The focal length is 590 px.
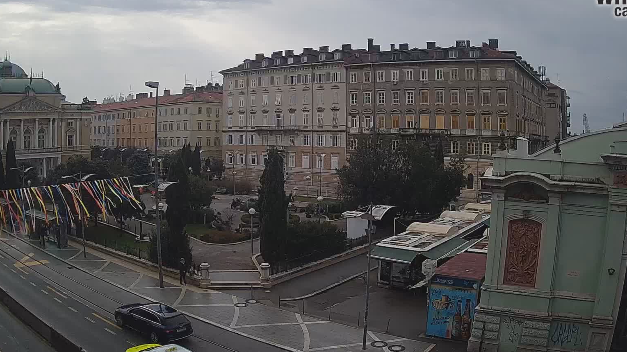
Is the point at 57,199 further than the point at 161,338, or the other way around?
the point at 57,199

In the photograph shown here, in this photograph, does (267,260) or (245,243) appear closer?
(267,260)

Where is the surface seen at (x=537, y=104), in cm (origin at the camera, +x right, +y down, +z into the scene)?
(3000, -964, 7963)

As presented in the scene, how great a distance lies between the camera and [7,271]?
118 feet

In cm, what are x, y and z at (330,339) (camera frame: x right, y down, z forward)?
(69, 668, 2409)

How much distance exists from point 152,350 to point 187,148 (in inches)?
2228

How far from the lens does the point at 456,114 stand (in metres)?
67.6

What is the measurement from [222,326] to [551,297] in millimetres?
13326

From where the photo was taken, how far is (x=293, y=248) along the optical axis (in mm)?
36548

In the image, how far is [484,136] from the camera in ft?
217

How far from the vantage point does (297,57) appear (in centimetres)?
7796

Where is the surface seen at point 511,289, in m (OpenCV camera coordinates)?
(7.32, 4.20, 21.79)

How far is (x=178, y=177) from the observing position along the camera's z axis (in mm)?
38059

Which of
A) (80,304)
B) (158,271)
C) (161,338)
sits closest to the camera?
(161,338)

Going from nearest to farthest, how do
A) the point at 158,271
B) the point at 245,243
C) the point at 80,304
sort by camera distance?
the point at 80,304
the point at 158,271
the point at 245,243

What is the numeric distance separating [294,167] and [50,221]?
38.8 metres

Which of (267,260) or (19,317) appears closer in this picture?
(19,317)

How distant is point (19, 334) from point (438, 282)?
17194mm

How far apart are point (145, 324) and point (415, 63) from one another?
175ft

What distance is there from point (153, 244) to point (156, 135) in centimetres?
746

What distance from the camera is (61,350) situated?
69.9 feet

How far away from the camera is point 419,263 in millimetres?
31574

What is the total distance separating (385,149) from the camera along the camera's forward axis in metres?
50.4
